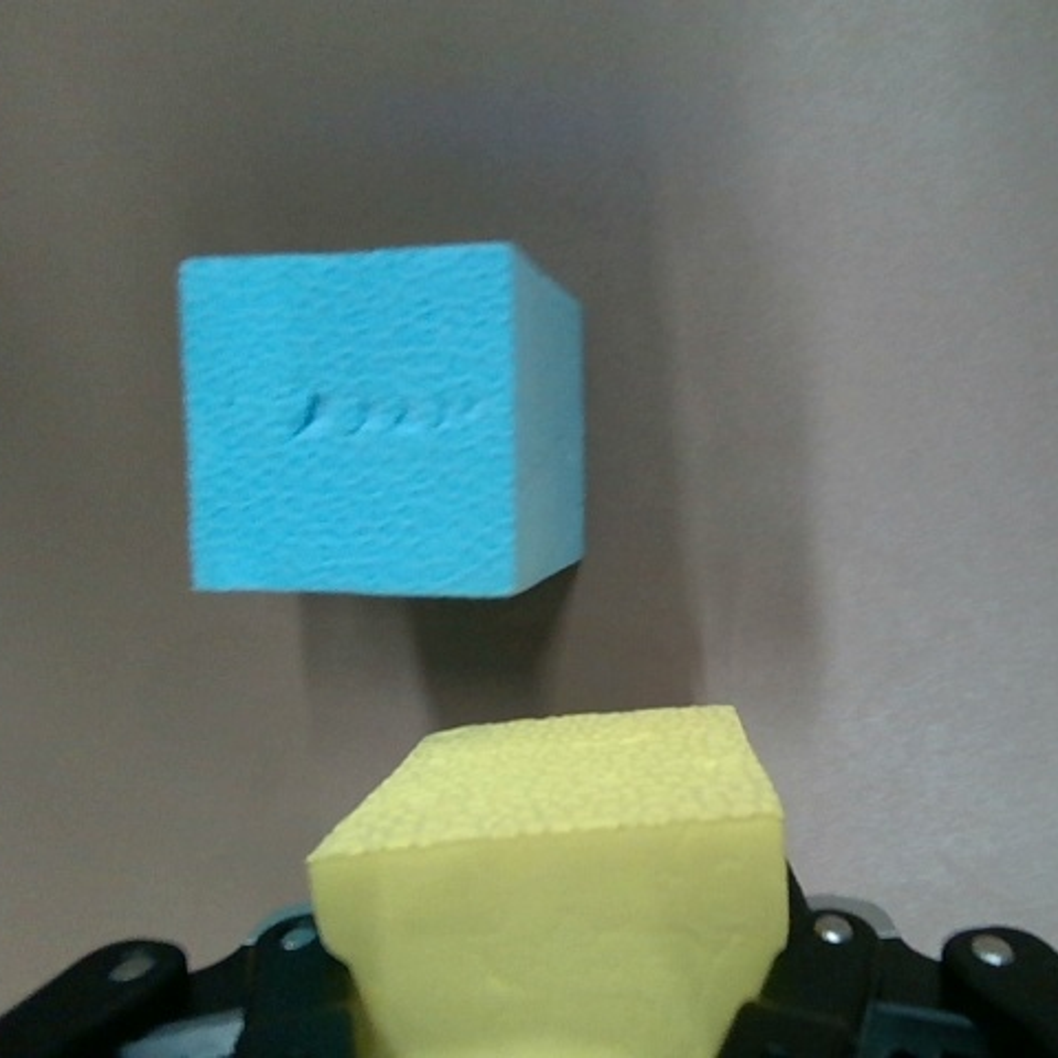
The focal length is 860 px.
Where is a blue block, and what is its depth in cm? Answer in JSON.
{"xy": [384, 397], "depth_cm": 14.0}
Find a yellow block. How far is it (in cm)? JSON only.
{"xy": [560, 887], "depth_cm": 10.1}
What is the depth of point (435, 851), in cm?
10.1
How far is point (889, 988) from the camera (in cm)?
10.7
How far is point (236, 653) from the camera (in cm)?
21.5
